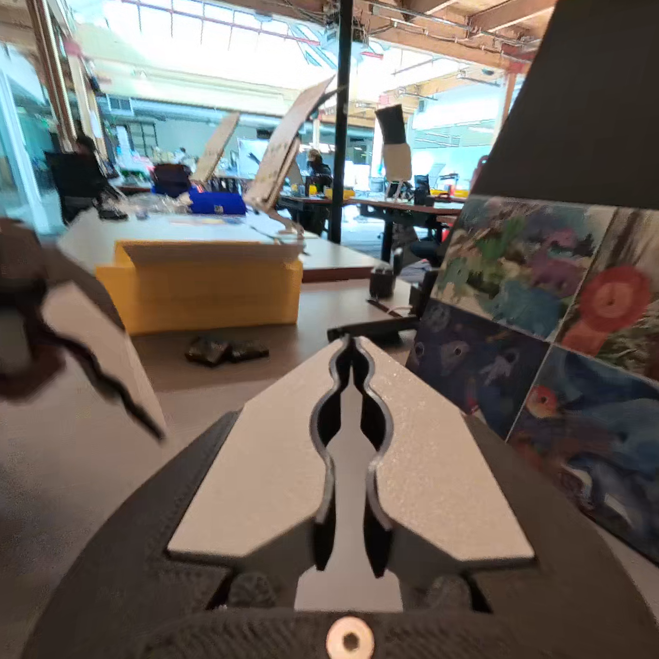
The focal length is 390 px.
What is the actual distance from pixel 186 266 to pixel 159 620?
0.55m

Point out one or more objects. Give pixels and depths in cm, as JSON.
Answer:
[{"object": "colourful puzzle board", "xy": [617, 362], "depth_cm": 27.4}]

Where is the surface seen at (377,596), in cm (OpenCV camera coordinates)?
(2.8, 15.7, 21.0)

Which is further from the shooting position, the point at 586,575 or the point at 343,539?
the point at 343,539

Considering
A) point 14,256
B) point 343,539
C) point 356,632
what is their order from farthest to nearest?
1. point 343,539
2. point 14,256
3. point 356,632

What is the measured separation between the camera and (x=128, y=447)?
33.7cm

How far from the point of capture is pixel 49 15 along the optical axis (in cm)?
514.6

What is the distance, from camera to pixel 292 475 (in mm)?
76

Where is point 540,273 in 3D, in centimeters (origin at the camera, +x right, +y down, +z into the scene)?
(18.3, -4.6, 33.6)

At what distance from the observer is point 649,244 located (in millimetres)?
272

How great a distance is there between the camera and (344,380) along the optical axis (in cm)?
12.5

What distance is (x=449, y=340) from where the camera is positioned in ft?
1.33

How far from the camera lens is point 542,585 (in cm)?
5.4

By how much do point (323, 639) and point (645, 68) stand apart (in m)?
0.47

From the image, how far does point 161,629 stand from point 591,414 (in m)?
0.32

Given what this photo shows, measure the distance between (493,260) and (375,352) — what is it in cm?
30.4

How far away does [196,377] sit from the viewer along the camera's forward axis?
0.47 m

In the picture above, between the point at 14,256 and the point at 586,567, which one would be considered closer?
the point at 586,567
